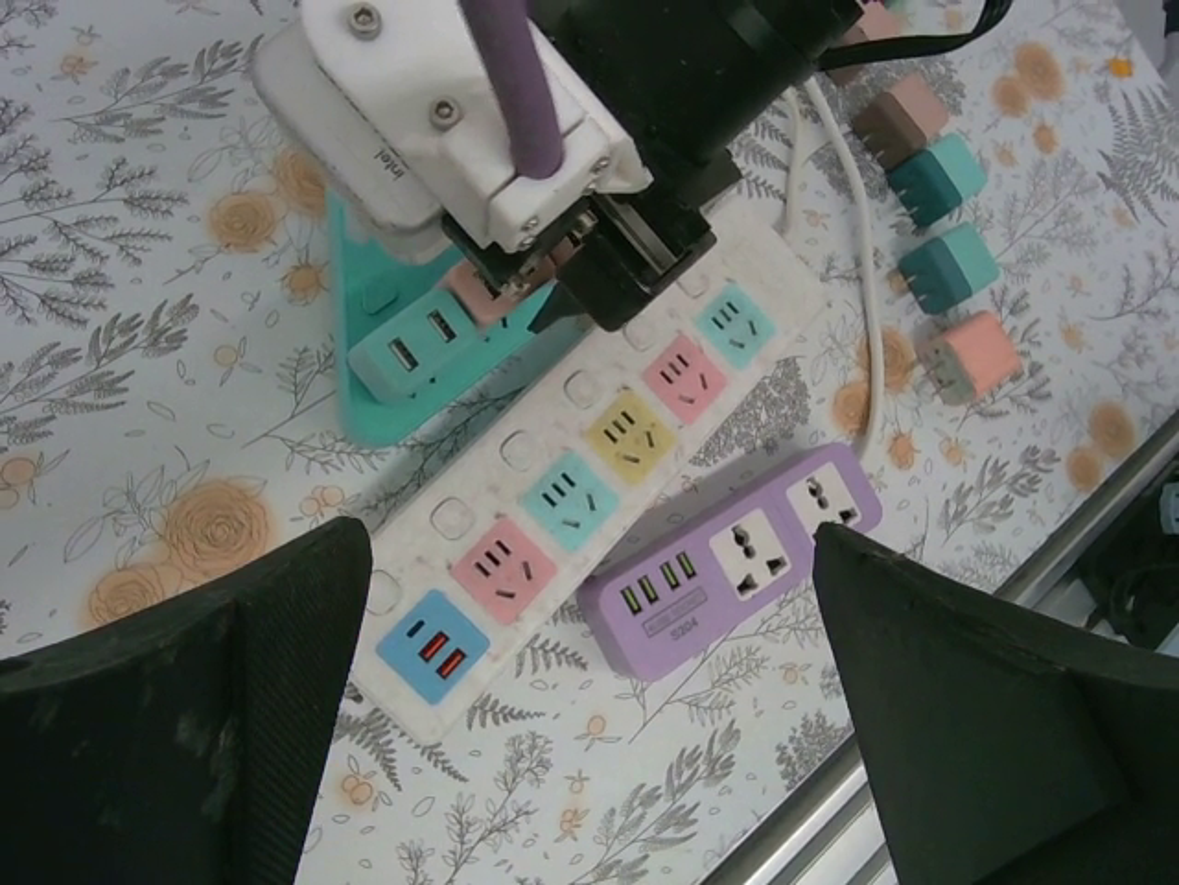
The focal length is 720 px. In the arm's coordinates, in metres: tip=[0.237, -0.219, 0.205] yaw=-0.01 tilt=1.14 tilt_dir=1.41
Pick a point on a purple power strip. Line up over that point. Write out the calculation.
Purple power strip: at (737, 563)
Spot straight below the gripper: (473, 579)
Error right in the picture ≈ 0.124 m
Error up in the picture ≈ 0.010 m
Picture right, in the arm's axes = (cos(yaw), sin(yaw)) = (cos(-0.01), sin(-0.01)) = (1.000, -0.010)
Picture up, in the arm's axes = (-sin(yaw), cos(yaw)) = (0.010, 1.000)
Move = error right * picture right + error up * picture up = 0.124 * (1.000, -0.010) + 0.010 * (0.010, 1.000) = (0.124, 0.009) m
Target = tip + move = (0.237, -0.219) + (0.124, 0.009) = (0.361, -0.210) m
Distance to move = sqrt(0.124^2 + 0.009^2) = 0.124 m
Lined up to begin with (within 0.02 m)? 0.124 >= 0.02, so no
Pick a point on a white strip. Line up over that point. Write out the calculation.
White strip: at (553, 498)
Spot straight below the gripper: (473, 579)
Error right in the picture ≈ 0.034 m
Error up in the picture ≈ 0.035 m
Picture right, in the arm's axes = (cos(yaw), sin(yaw)) = (cos(-0.01), sin(-0.01)) = (1.000, -0.010)
Picture up, in the arm's axes = (-sin(yaw), cos(yaw)) = (0.010, 1.000)
Move = error right * picture right + error up * picture up = 0.034 * (1.000, -0.010) + 0.035 * (0.010, 1.000) = (0.034, 0.035) m
Target = tip + move = (0.237, -0.219) + (0.034, 0.035) = (0.271, -0.184) m
Distance to move = sqrt(0.034^2 + 0.035^2) = 0.049 m
Lined up to begin with (within 0.02 m)? 0.049 >= 0.02, so no
